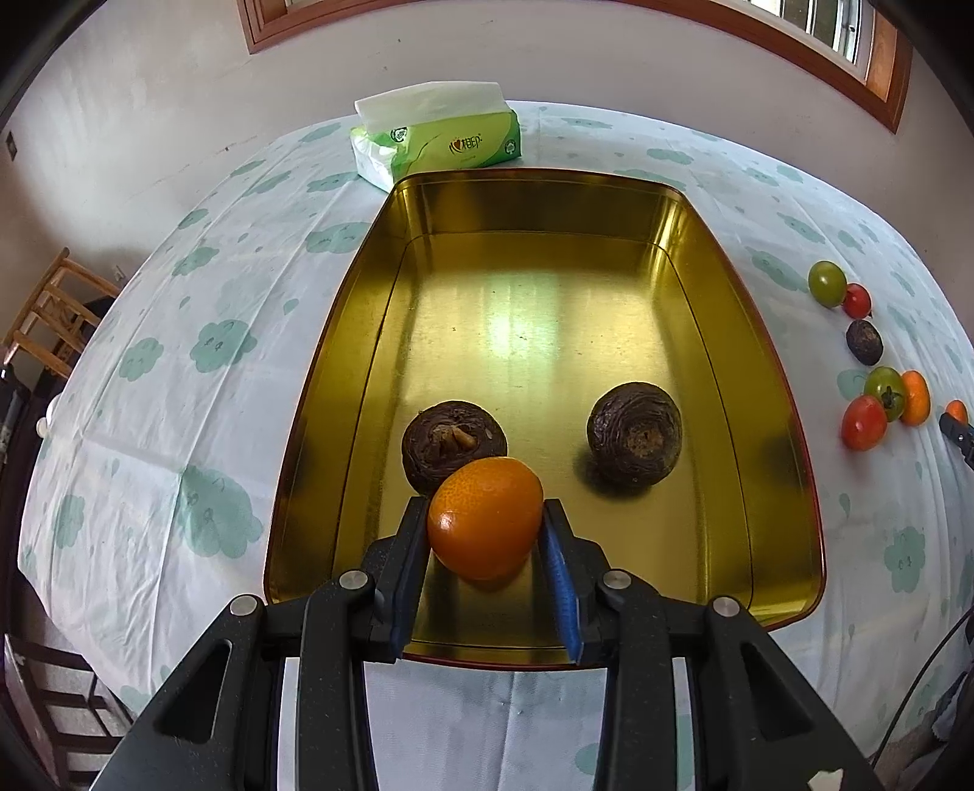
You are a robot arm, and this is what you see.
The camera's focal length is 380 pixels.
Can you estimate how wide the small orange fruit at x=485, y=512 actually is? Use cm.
3.3 cm
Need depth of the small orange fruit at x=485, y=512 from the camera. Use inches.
4.0 in
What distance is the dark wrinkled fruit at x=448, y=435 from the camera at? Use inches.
5.1 in
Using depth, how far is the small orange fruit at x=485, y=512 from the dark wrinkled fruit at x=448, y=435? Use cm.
3.7 cm
